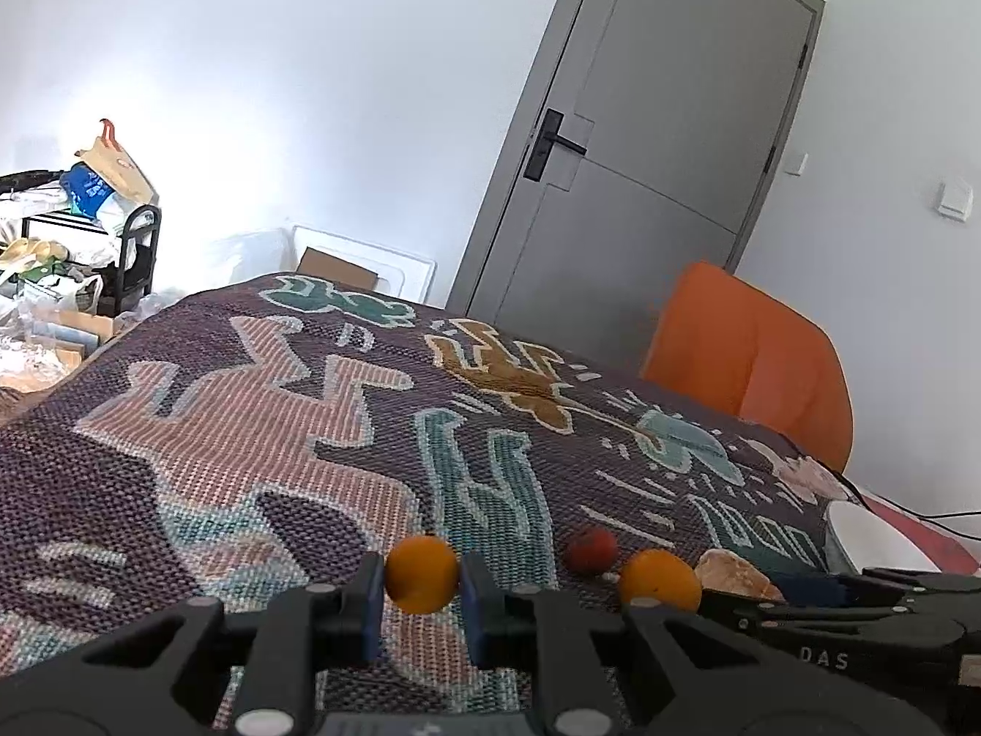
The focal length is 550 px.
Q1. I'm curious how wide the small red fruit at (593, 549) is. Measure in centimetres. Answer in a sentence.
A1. To fit around the small red fruit at (593, 549), the fingers should spread 2.6 centimetres.

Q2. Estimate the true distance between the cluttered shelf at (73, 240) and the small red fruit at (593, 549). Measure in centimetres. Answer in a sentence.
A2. The vector from the cluttered shelf at (73, 240) to the small red fruit at (593, 549) has a length of 176.2 centimetres.

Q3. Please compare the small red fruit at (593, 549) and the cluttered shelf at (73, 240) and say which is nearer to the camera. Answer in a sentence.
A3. Of the two, the small red fruit at (593, 549) and the cluttered shelf at (73, 240), the one nearest the camera is the small red fruit.

